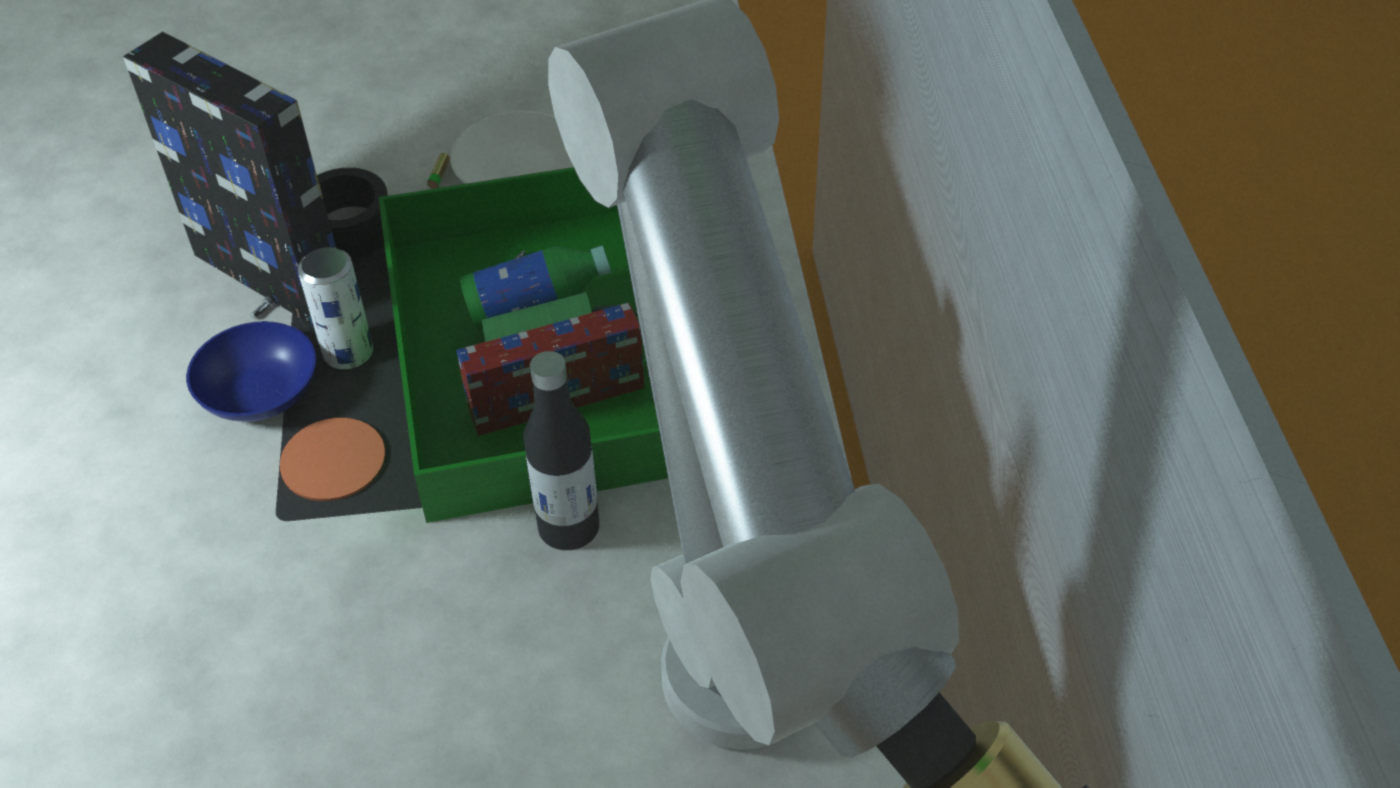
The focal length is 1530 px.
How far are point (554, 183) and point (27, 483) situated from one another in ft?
2.077

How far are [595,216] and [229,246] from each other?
407mm

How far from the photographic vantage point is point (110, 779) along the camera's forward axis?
51.45 inches

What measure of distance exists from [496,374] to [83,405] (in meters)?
0.453

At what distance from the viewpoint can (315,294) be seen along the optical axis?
1.528m

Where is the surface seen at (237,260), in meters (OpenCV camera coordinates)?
(-0.506, -0.146, 1.670)

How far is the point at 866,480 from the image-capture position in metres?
2.305

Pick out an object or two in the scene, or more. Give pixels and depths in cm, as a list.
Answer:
- box (233,167): 153.4 cm
- bowl (251,371): 161.0 cm

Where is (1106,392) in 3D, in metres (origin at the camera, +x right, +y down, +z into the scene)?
(0.320, -0.001, 1.203)

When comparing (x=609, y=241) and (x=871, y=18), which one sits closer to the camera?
(x=609, y=241)

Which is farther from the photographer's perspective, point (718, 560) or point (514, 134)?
point (514, 134)

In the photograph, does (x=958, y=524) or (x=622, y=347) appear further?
(x=958, y=524)

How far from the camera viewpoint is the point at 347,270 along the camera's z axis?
1527 millimetres

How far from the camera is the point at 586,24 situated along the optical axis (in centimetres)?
201.8

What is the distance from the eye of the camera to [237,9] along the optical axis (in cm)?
205.1

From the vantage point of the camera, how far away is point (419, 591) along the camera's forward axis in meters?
1.430

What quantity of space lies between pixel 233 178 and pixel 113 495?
33.8 centimetres

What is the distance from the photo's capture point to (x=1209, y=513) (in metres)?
1.022
